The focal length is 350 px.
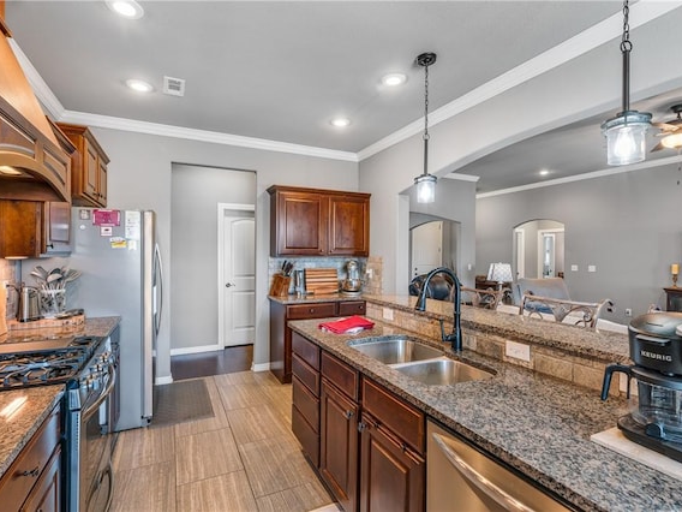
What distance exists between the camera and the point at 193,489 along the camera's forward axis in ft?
7.14

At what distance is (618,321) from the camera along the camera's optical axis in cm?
616

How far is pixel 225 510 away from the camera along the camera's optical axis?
2.01m

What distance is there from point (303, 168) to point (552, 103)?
9.41 ft

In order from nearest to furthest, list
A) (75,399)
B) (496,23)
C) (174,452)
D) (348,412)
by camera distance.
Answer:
(75,399) < (348,412) < (496,23) < (174,452)

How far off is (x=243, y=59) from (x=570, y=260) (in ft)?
23.4

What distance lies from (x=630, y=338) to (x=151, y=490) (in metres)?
2.62

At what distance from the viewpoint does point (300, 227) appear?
4191 mm

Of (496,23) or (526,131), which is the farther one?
(526,131)

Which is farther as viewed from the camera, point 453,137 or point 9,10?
point 453,137

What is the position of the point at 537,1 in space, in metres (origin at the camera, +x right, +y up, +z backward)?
(1.08, 1.40, -1.95)

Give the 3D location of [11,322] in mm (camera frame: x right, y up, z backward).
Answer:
(-2329, -470, -2404)

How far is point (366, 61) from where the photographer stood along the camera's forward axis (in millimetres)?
2514

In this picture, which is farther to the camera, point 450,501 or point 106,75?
point 106,75

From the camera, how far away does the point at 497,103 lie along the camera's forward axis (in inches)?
112

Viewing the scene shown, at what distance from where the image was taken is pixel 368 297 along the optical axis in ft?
9.93

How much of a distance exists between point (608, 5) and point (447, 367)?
2.18 meters

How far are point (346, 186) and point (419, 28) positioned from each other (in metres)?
2.74

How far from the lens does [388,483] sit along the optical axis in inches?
58.5

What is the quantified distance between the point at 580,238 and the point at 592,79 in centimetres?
567

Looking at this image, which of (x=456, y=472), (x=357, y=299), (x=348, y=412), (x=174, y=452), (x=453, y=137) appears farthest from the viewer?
(x=357, y=299)

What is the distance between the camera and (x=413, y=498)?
1327 mm

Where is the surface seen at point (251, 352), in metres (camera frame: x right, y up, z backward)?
(-1.33, -1.43, -5.13)
